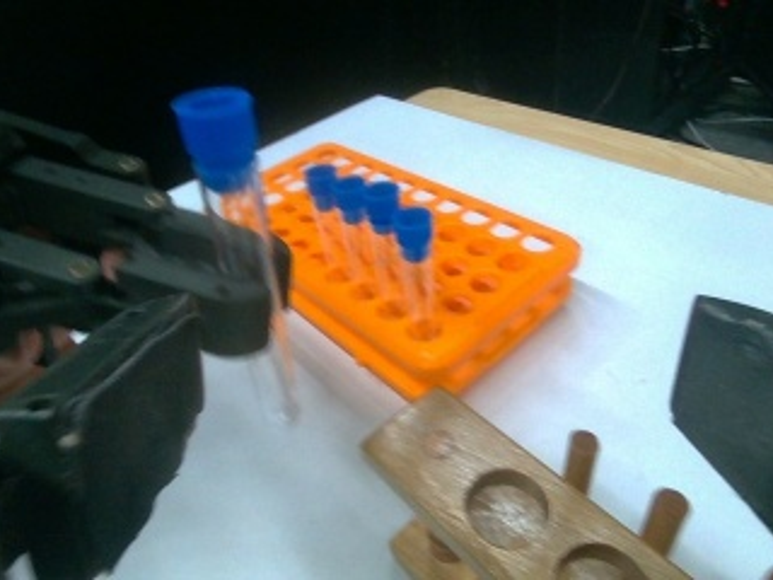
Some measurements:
Q: Is the list [the blue-capped tube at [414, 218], the blue cap at [216, 114]] already sorted by image x from smallest to largest, with x growing rightward?
A: no
Q: If the blue cap at [216, 114] and the blue-capped tube were packed in a box in reverse order from how the photo shows them, which side would the blue cap at [216, 114] be on, left or right?
A: right
Q: If a background remover erased everything farther away than the nearer of the blue cap at [216, 114] and the blue-capped tube, would the blue cap at [216, 114] be erased?
A: no
